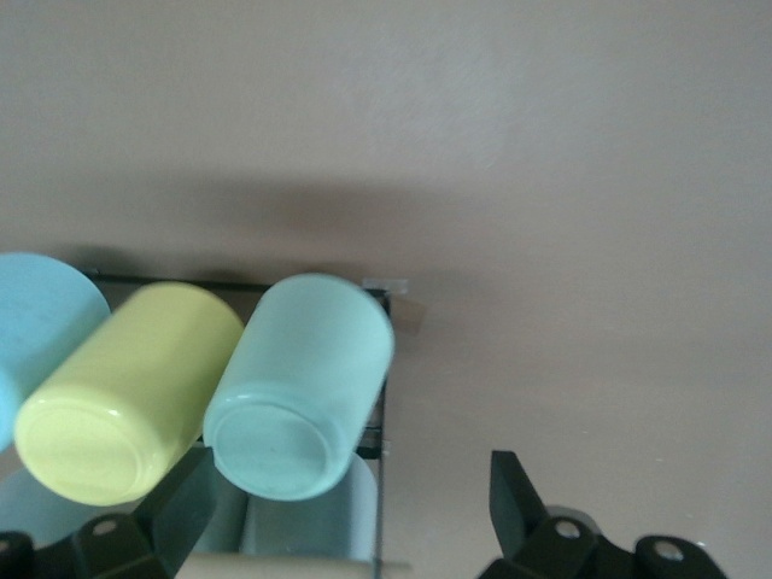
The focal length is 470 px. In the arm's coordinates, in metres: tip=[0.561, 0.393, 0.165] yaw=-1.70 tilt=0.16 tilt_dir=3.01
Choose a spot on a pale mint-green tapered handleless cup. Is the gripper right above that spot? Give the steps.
Pale mint-green tapered handleless cup: pixel (296, 397)
Going straight down, the gripper lands at: (360, 431)
Error right in the image ≈ -0.022 m
Error up in the image ≈ 0.021 m
Image right, in the arm's axes = (cos(yaw), sin(yaw)) = (cos(-1.70), sin(-1.70)) = (-0.129, -0.992)
Image up, in the arm's axes = (-sin(yaw), cos(yaw)) = (0.992, -0.129)
Move = error right · image right + error up · image up = -0.022 · (-0.129, -0.992) + 0.021 · (0.992, -0.129) = (0.024, 0.019) m
Goal = tip + move = (0.561, 0.393) + (0.024, 0.019) = (0.585, 0.412) m
Distance to move = √(0.024² + 0.019²) = 0.031 m
Lined up (within 0.02 m)? 0.031 ≥ 0.02, so no
